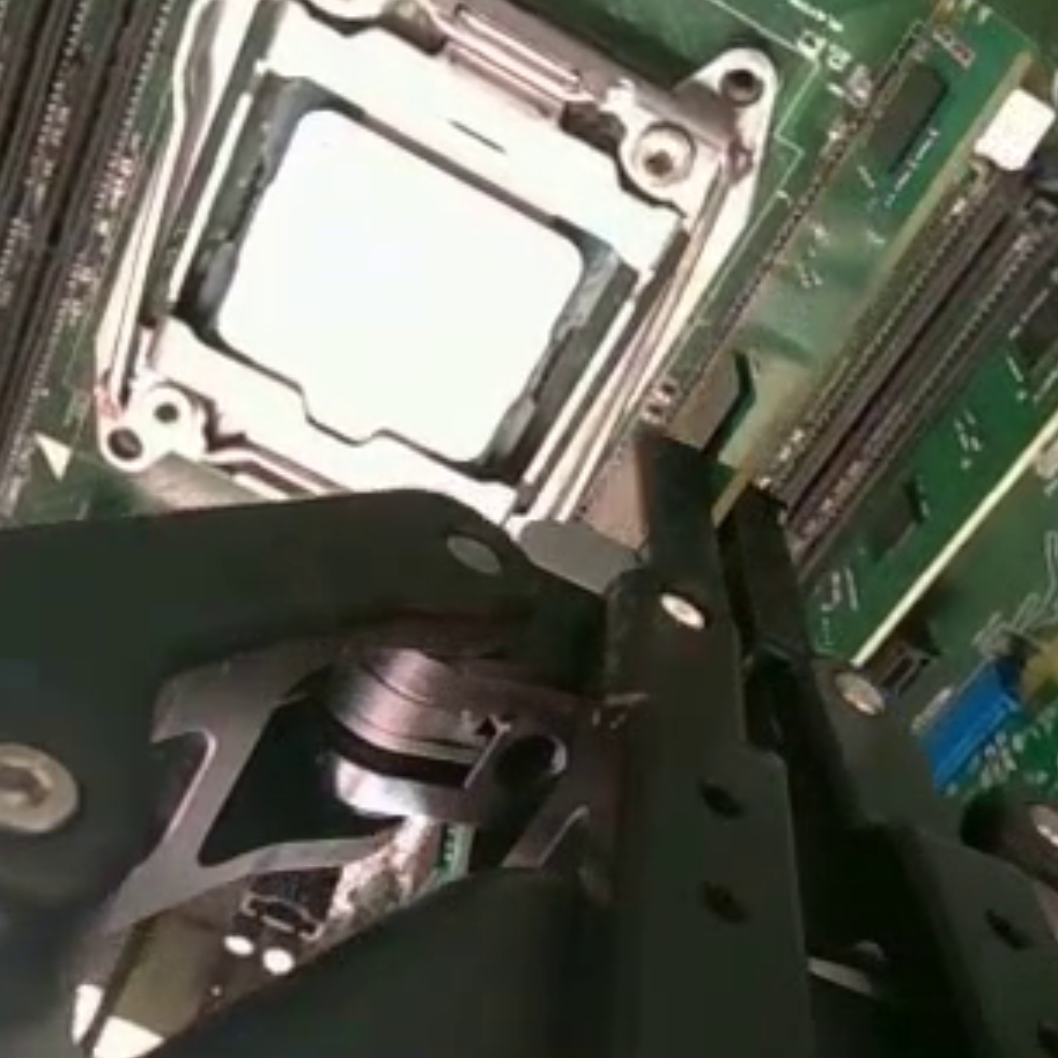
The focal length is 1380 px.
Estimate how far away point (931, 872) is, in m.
0.10
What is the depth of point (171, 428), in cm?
21.0
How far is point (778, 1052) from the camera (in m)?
0.07
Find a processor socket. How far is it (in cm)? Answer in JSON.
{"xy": [428, 241], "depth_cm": 19.0}
